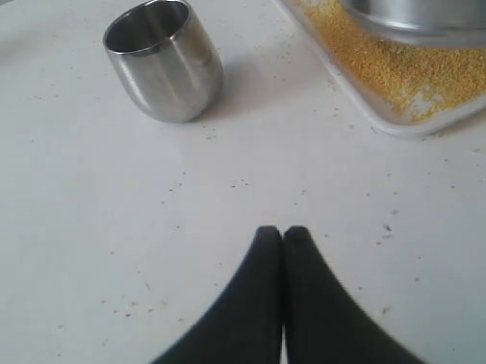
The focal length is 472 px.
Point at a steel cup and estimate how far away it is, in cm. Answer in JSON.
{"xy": [163, 58], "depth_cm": 32.0}
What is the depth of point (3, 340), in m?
0.277
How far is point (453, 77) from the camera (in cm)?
32.9
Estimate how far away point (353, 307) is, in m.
0.081
